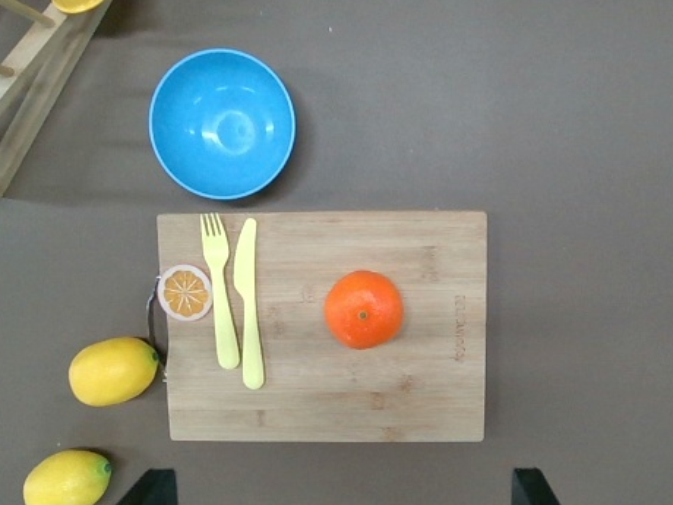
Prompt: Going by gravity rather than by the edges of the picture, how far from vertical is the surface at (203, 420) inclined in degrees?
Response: 88

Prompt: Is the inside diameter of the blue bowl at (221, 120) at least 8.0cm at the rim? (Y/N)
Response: Y

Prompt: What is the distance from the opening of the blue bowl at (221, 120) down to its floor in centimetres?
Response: 4.2

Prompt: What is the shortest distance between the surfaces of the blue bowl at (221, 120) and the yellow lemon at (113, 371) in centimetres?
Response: 15.9

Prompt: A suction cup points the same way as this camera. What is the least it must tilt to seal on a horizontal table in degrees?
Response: 8

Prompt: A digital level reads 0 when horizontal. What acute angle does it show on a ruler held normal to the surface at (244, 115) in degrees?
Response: 81

